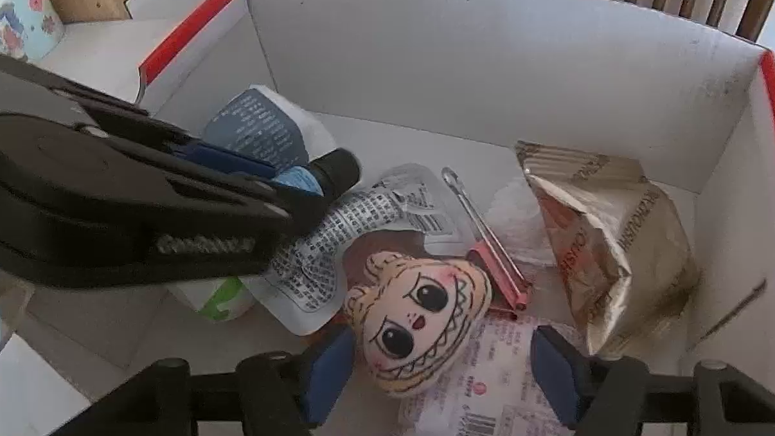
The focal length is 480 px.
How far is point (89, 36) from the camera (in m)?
0.423
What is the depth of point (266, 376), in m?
0.081
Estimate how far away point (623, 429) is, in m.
0.066
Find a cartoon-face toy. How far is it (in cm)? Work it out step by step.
Position in the image: (413, 319)
Edge pixels: (371, 374), (441, 260)
Size in pixels = sqrt((441 - 371)**2 + (374 - 260)**2) = 134 px
Physical size ~ 4.1 cm
Depth = focal length * physical size / size in pixels = 480 * 4.1 / 134 = 14.7 cm
